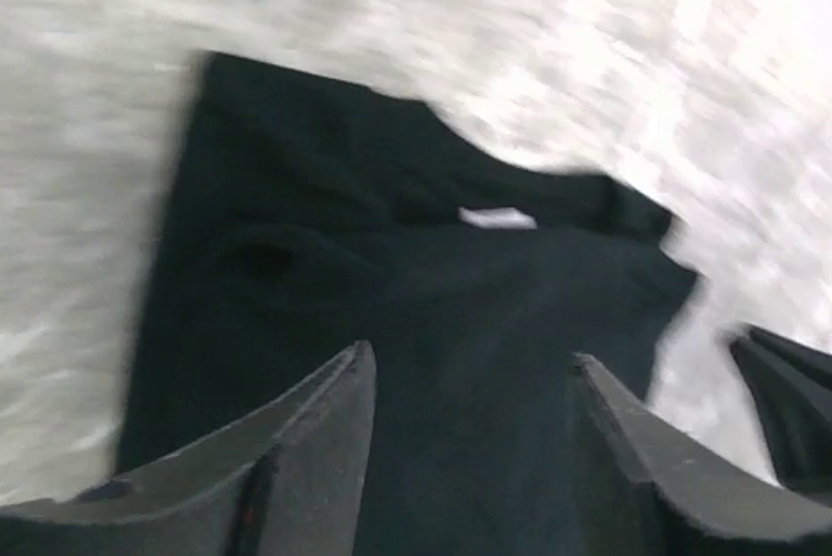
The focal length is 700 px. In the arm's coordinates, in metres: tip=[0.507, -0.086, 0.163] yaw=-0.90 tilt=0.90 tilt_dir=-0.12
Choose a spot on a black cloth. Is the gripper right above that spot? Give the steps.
Black cloth: pixel (315, 233)
Spot straight below the gripper: (219, 244)
Gap right in the image ~ 0.037 m
Gap up in the image ~ -0.001 m
Image right, in the arm's axes = (cos(yaw), sin(yaw)) = (cos(-0.90), sin(-0.90)) = (0.622, -0.783)
Image up, in the arm's axes = (-sin(yaw), cos(yaw)) = (0.783, 0.622)
Move = gap right * image right + gap up * image up = 0.037 * (0.622, -0.783) + (-0.001) * (0.783, 0.622) = (0.022, -0.030) m
Goal = tip + move = (0.507, -0.086) + (0.022, -0.030) = (0.529, -0.116) m
Length of the move = sqrt(0.022**2 + (-0.030)**2) = 0.037 m
Lined up (within 0.02 m)? 0.037 >= 0.02, so no
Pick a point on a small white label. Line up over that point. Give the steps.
Small white label: pixel (497, 217)
Spot straight below the gripper: (219, 244)
Gap right in the image ~ 0.132 m
Gap up in the image ~ -0.007 m (measured parallel to the ground, though from here the point appears above the landing spot)
Image right, in the arm's axes = (cos(yaw), sin(yaw)) = (cos(-0.90), sin(-0.90)) = (0.622, -0.783)
Image up, in the arm's axes = (-sin(yaw), cos(yaw)) = (0.783, 0.622)
Move = gap right * image right + gap up * image up = 0.132 * (0.622, -0.783) + (-0.007) * (0.783, 0.622) = (0.077, -0.108) m
Goal = tip + move = (0.507, -0.086) + (0.077, -0.108) = (0.584, -0.194) m
Length of the move = sqrt(0.077**2 + (-0.108)**2) = 0.133 m
Lined up before moving (within 0.02 m)? 0.133 >= 0.02, so no
